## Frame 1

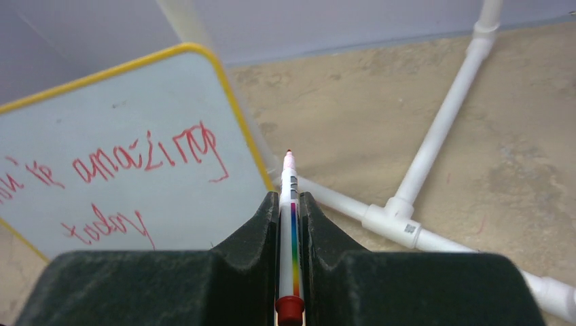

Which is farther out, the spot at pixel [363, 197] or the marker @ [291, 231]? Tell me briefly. The spot at pixel [363, 197] sits farther back.
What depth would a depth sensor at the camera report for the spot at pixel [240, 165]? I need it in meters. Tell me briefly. It's 0.296 m away.
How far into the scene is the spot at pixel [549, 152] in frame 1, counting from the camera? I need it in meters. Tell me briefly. Approximately 0.380 m.
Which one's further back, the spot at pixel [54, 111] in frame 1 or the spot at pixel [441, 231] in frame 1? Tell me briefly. That's the spot at pixel [441, 231] in frame 1.
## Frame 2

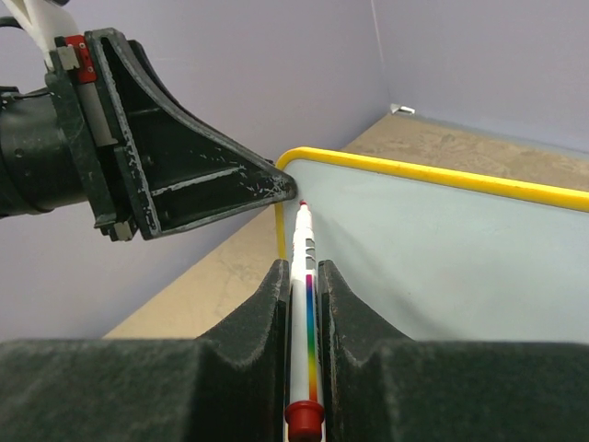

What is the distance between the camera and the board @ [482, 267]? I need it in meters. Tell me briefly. Estimated at 0.172 m.
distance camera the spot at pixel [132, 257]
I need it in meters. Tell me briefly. Around 0.587 m.
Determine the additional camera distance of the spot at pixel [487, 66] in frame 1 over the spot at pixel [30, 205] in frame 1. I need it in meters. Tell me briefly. The spot at pixel [487, 66] in frame 1 is 0.131 m farther back.
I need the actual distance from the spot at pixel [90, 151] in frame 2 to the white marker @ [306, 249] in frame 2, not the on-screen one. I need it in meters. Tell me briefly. About 0.108 m apart.
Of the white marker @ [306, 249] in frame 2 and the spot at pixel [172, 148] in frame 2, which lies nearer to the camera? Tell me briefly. That's the white marker @ [306, 249] in frame 2.
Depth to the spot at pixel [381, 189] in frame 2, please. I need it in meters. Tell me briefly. Its depth is about 0.198 m.
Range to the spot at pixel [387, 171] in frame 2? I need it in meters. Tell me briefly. 0.191 m from the camera.
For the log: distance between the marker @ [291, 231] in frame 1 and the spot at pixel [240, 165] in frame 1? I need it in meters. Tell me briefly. Best guess: 0.184 m.
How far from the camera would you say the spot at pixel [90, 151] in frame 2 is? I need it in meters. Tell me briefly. Roughly 0.185 m.
